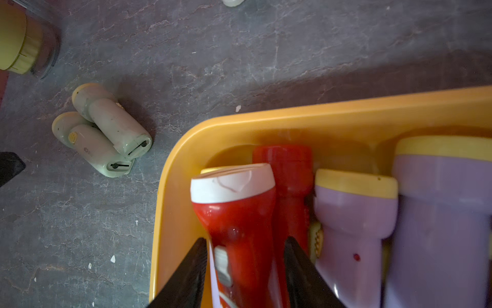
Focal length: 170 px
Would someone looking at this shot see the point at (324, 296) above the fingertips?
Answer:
Nope
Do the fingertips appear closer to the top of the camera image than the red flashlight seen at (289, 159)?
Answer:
Nope
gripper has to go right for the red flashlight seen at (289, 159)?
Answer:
Yep
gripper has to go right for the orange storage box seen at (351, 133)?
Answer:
Yep
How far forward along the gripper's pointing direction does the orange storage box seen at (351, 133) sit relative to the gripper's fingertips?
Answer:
Approx. 4.0 centimetres
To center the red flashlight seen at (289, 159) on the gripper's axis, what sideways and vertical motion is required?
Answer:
3.1 centimetres to the right, 3.1 centimetres up
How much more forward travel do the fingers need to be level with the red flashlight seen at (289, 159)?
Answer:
Approx. 3.9 centimetres
